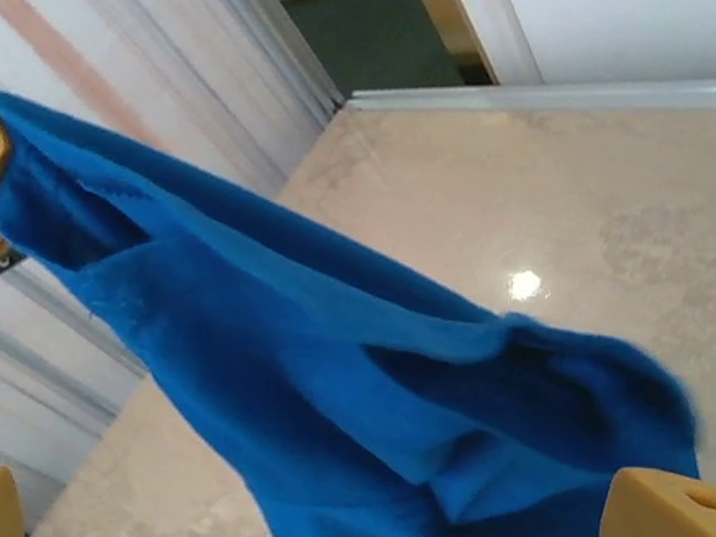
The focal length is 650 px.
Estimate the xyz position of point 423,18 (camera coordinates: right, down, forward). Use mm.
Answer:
(249, -962, 2502)

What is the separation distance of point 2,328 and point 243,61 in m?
0.47

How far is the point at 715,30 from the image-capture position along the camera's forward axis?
651 millimetres

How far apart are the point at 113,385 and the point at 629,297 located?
626 millimetres

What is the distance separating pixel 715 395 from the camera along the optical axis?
454 millimetres

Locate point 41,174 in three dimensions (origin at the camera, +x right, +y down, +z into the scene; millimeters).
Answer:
(-73, -22, 142)

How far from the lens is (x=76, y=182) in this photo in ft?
0.47

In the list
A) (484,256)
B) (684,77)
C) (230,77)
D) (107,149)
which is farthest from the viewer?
(230,77)

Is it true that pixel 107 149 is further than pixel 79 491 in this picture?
No

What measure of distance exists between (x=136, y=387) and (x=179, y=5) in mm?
501

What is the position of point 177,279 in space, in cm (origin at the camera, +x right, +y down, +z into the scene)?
(-4.2, 0.2, 14.6)

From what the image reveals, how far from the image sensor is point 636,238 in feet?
1.84

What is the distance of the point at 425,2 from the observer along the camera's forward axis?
814mm

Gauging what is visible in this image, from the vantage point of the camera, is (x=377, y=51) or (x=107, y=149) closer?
(x=107, y=149)

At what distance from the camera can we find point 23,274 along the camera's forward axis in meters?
0.72

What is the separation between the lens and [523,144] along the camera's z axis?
700 mm

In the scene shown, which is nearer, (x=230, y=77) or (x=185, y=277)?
(x=185, y=277)

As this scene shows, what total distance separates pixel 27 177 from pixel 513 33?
750 mm

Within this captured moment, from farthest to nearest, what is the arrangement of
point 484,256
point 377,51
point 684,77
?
point 377,51, point 684,77, point 484,256

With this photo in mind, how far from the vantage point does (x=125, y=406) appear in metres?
0.77

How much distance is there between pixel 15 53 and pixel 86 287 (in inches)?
26.03

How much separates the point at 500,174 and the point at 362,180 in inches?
7.25

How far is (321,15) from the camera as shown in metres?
3.04
